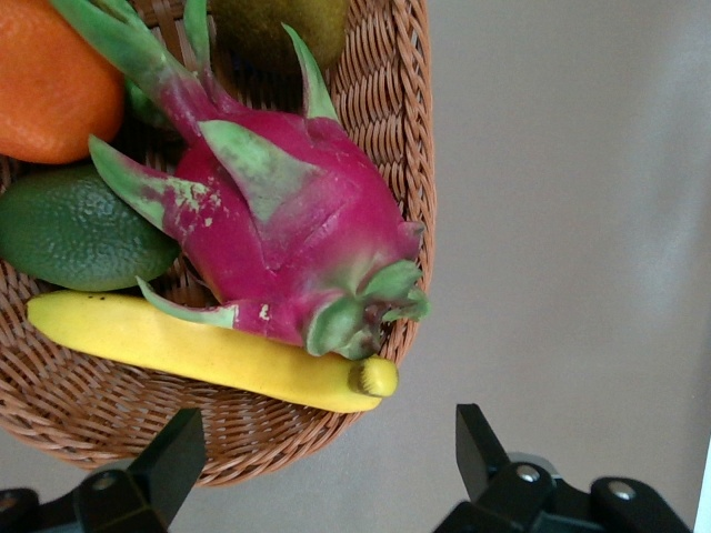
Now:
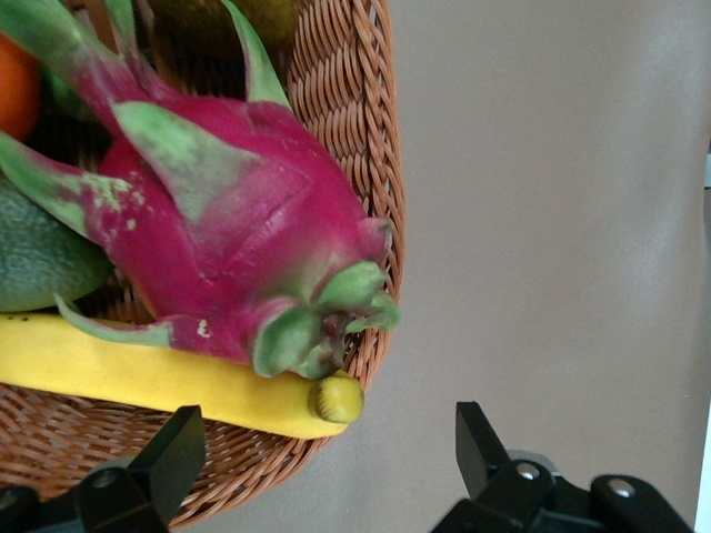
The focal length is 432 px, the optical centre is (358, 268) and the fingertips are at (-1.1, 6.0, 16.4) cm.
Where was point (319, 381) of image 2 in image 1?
[360, 361]
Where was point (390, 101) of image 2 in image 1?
[427, 116]
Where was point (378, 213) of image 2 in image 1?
[411, 216]
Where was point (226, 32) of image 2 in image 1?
[284, 53]
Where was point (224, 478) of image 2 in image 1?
[266, 445]
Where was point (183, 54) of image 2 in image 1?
[241, 68]
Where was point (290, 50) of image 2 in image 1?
[336, 66]
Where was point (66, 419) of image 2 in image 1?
[128, 387]
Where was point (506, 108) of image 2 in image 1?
[530, 118]
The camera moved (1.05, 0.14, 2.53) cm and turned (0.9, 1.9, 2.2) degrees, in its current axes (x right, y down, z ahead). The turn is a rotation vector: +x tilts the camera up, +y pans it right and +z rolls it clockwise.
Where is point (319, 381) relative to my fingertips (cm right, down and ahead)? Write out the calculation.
In image 1: (360, 361)
Lens distortion: small
Without the rotation = (360, 361) rotated by (-0.9, -1.9, -2.2) degrees = (349, 368)
Disparity in x = 349 - 319 = 30 px
Pixels from centre = 349 - 358 = -9 px
Depth = (focal length × move right - pixels from centre × move ahead) / disparity = (432 × 1.05 - (-9) × 2.53) / 30 = (453.6 - (-22.77)) / 30 = 476.37 / 30 = 15.9 cm
Right of the camera = (x - centre x) × depth / focal length = (319 - 358) × 15.9 / 432 = -1.4 cm
Down from the camera = (y - centre y) × depth / focal length = (381 - 268) × 15.9 / 432 = 4.2 cm
Offset = (right, down, depth) - fingertips = (-1.4, 4.2, 15.9) - (-1.1, 6.0, 16.4) = (-0.3, -1.8, -0.5) cm
Between the fingers? no
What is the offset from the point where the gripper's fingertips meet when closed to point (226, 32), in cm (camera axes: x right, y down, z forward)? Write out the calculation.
In image 1: (284, 53)
Lens distortion: small
Without the rotation = (284, 53) rotated by (-0.9, -1.9, -2.2) degrees = (262, 63)
Disparity in x = 262 - 226 = 36 px
Pixels from centre = 262 - 358 = -96 px
Depth = (focal length × move right - pixels from centre × move ahead) / disparity = (432 × 1.05 - (-96) × 2.53) / 36 = (453.6 - (-242.88)) / 36 = 696.48 / 36 = 19.3 cm
Right of the camera = (x - centre x) × depth / focal length = (226 - 358) × 19.3 / 432 = -5.9 cm
Down from the camera = (y - centre y) × depth / focal length = (32 - 268) × 19.3 / 432 = -10.5 cm
Offset = (right, down, depth) - fingertips = (-5.9, -10.5, 19.3) - (-1.1, 6.0, 16.4) = (-4.8, -16.5, 2.9) cm
Between the fingers? no
